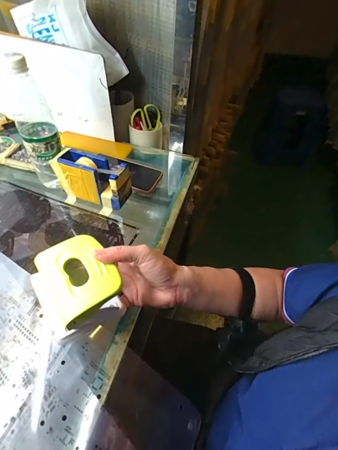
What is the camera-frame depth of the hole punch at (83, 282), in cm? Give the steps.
Opposite edges: (56, 244), (95, 327)
True size across the line of sight ≈ 10.6 cm
Apparent size = √((95 - 56)² + (327 - 244)²) = 92 px
Focal length ≈ 250 px
Depth = focal length × true size / apparent size = 250 × 10.6 / 92 = 28.8 cm
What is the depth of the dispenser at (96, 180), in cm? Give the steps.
Opposite edges: (50, 164), (131, 185)
True size across the line of sight ≈ 15.6 cm
Apparent size = √((131 - 50)² + (185 - 164)²) = 84 px
Depth = focal length × true size / apparent size = 250 × 15.6 / 84 = 46.4 cm
